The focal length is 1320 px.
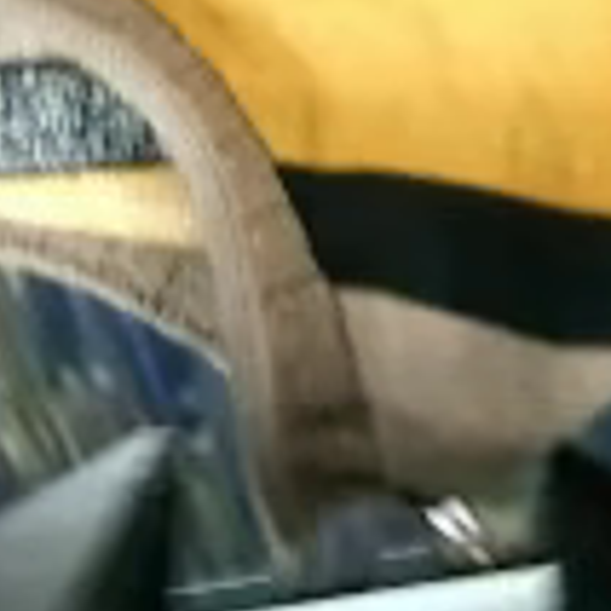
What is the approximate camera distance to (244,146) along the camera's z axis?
171 mm

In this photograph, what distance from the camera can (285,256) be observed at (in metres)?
0.18

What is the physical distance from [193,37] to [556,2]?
0.05 meters

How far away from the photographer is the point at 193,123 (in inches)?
6.68

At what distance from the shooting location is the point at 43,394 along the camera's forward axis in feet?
0.65

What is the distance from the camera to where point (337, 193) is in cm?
17.5

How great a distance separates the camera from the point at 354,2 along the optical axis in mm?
164

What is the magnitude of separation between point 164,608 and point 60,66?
7.0 cm

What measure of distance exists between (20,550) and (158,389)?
0.230 ft

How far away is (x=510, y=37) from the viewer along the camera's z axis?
0.16 m

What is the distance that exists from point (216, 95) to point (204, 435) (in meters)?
0.05

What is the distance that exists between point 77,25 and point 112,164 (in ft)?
0.06

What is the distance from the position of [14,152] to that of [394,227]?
2.05 inches

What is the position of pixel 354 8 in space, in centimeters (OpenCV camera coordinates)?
(0.6, -3.7, 16.4)

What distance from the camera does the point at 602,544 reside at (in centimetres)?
13.4

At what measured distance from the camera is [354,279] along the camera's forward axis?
0.18 metres

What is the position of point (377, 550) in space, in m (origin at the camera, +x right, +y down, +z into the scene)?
(0.011, 0.037, 0.199)

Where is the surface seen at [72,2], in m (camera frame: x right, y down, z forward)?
(-0.030, -0.039, 0.169)
